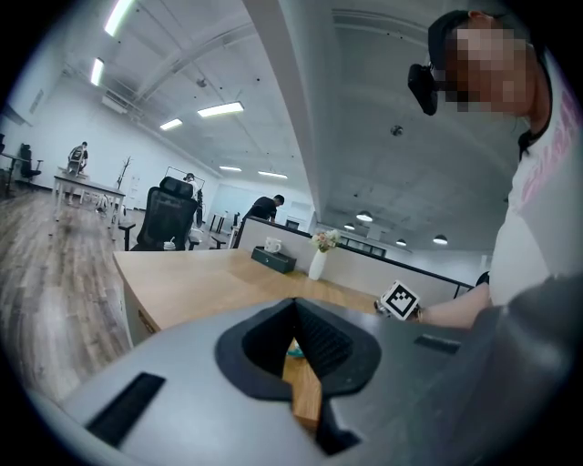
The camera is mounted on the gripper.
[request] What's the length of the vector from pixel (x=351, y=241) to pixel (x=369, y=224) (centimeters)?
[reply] About 111.9 centimeters
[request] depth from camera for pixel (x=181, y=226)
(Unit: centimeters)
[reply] About 113.9 centimeters
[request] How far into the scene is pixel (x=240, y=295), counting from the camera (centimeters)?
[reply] About 37.6 centimeters
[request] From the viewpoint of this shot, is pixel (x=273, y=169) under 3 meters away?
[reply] No
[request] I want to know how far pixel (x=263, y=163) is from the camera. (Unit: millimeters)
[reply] About 4764 millimeters
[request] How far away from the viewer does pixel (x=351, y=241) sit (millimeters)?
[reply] About 5642 millimeters
